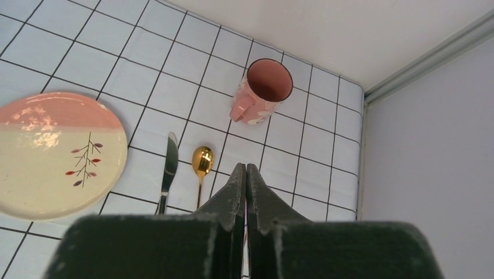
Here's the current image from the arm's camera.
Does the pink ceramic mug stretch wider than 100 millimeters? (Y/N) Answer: N.
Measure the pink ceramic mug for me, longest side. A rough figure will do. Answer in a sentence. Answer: The object referred to as the pink ceramic mug is roughly 131 millimeters long.
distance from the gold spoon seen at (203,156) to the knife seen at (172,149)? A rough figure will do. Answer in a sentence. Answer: From the gold spoon seen at (203,156) to the knife seen at (172,149) it is 62 millimeters.
